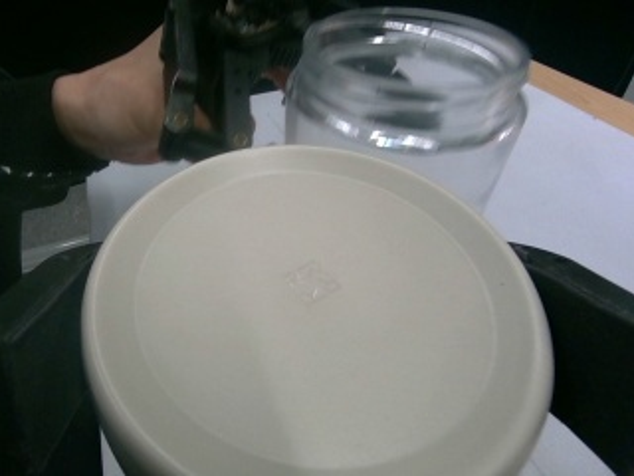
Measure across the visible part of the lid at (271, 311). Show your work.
True size ≈ 7.5 cm
Edges: (84, 311), (541, 311)
Size in pixels = 541 − 84 = 457 px
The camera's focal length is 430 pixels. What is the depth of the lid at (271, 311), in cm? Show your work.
Distance from the camera = focal length × true size / size in pixels = 430 × 7.5 / 457 = 7.1 cm
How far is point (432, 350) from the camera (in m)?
0.068
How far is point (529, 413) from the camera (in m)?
0.061
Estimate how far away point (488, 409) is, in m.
0.062
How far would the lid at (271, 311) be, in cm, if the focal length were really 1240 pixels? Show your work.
Distance from the camera = focal length × true size / size in pixels = 1240 × 7.5 / 457 = 20.4 cm
